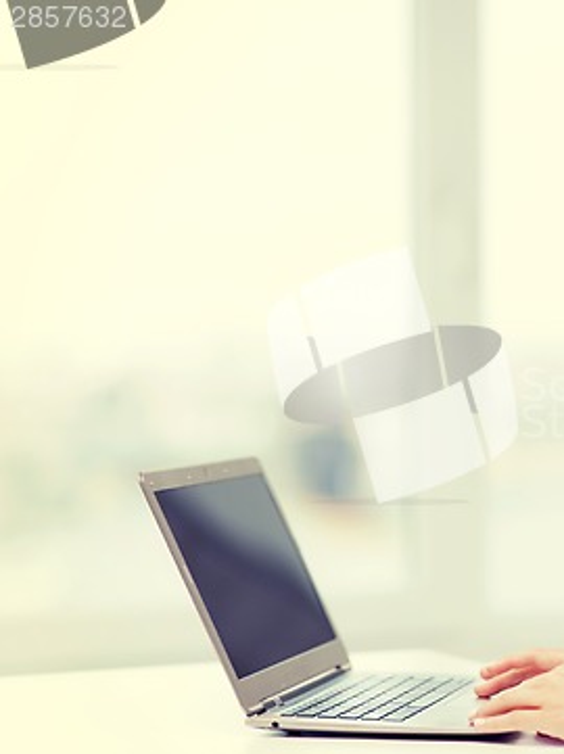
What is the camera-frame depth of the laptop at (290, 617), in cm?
269.4
